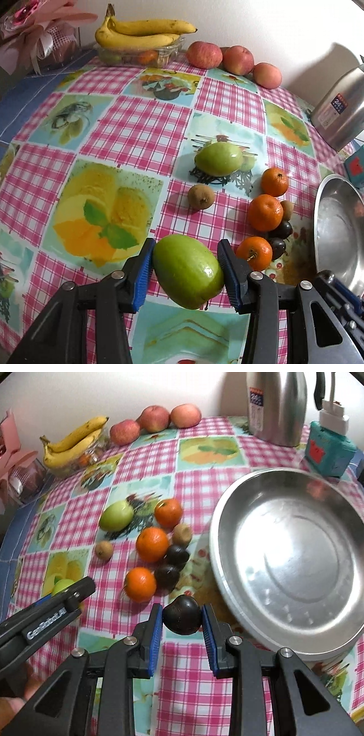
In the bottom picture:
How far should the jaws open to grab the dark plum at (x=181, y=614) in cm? 2.7cm
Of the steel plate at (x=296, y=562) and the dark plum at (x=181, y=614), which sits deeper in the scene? the steel plate
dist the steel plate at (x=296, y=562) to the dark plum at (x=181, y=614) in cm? 15.1cm
